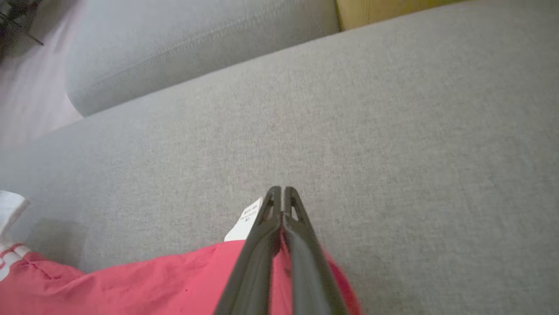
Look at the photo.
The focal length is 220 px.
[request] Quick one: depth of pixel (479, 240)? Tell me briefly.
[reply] The camera is 13 cm from pixel (479, 240).
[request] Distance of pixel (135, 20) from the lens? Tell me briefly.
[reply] It's 37 cm away.
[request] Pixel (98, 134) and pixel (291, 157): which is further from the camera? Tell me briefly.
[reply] Pixel (98, 134) lies farther out.
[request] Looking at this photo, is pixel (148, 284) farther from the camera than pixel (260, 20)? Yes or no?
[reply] No.
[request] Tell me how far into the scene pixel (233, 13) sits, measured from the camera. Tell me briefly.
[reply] Maybe 32 cm.
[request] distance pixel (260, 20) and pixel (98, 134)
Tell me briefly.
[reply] Around 28 cm.
